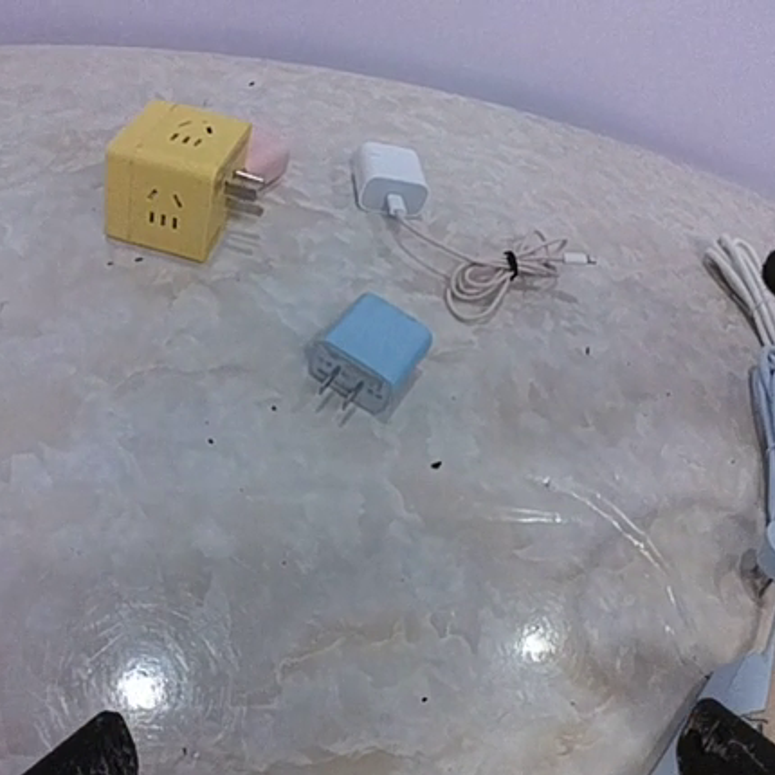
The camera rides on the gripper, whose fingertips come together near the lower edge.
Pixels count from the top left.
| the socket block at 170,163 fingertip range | 270 millimetres |
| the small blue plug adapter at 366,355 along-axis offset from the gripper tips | 204 millimetres |
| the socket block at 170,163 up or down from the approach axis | up |
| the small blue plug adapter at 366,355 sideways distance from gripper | left: 14 millimetres |
